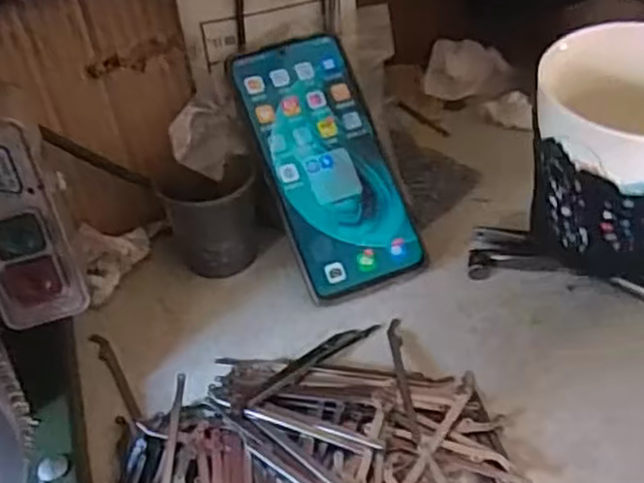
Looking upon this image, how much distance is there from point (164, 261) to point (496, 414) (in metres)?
0.234

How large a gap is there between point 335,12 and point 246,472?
0.952 feet

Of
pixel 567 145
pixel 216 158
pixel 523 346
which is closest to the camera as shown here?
pixel 567 145

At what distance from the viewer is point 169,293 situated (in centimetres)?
45.4

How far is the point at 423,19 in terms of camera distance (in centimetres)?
61.3

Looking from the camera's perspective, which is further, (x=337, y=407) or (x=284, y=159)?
(x=284, y=159)

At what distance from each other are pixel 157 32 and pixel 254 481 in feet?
0.839

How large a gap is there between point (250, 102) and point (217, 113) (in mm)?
22

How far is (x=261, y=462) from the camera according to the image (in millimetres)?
338

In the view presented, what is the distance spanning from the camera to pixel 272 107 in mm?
448

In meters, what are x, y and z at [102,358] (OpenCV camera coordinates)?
(-0.124, 0.066, 0.414)

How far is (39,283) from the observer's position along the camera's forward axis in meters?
0.350

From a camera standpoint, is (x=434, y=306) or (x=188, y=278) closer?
(x=434, y=306)

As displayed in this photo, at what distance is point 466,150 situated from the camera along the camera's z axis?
53.8cm

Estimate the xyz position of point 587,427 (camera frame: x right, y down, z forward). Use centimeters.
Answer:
(12.9, 9.1, 34.9)

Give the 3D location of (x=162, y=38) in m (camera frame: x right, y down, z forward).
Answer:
(-0.093, -0.118, 0.426)

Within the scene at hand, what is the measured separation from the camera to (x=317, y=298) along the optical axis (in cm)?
42.8

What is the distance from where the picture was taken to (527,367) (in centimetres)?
38.1

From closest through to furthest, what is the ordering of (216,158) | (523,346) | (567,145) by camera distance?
1. (567,145)
2. (523,346)
3. (216,158)

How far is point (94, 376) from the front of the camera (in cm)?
40.3

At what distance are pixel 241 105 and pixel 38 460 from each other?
0.750ft

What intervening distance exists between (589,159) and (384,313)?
0.491ft

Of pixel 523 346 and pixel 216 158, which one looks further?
pixel 216 158
